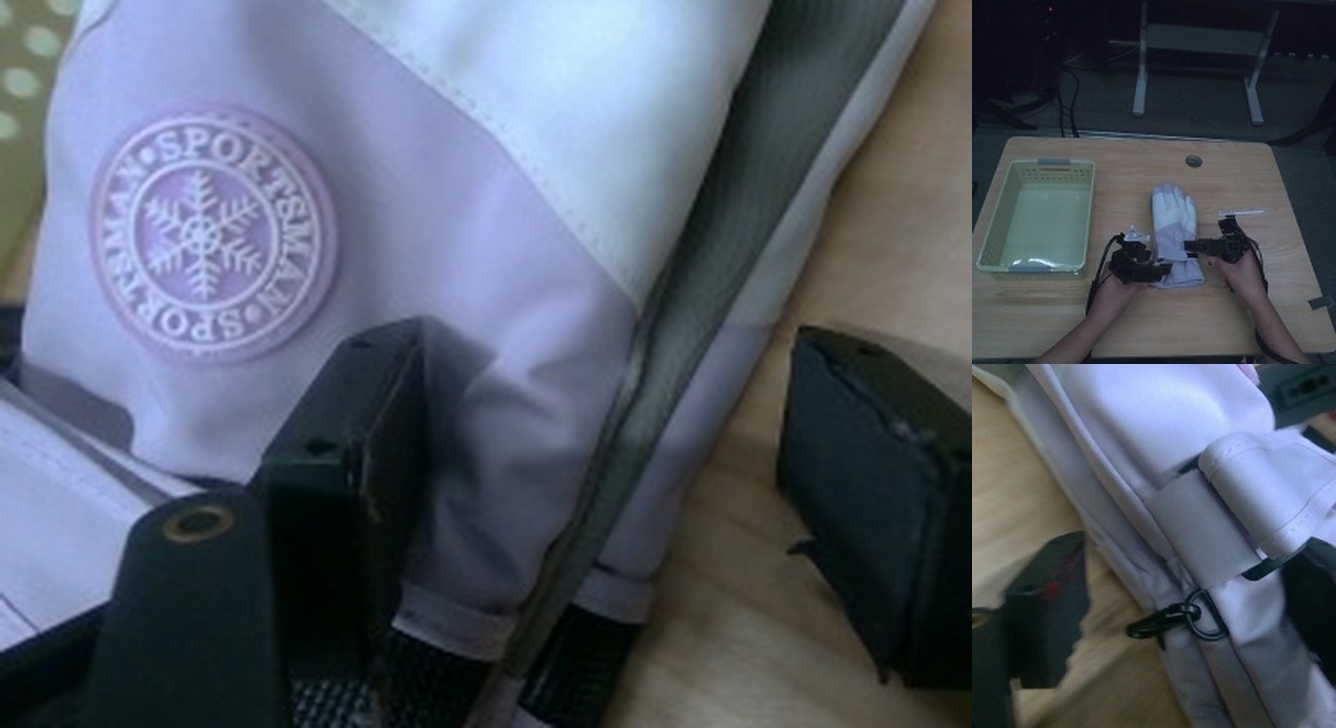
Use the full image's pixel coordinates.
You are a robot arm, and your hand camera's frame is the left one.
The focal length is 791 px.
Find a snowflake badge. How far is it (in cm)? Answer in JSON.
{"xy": [212, 234], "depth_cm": 9.4}
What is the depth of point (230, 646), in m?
0.054
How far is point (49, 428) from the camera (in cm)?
9.4
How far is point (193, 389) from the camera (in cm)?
9.6
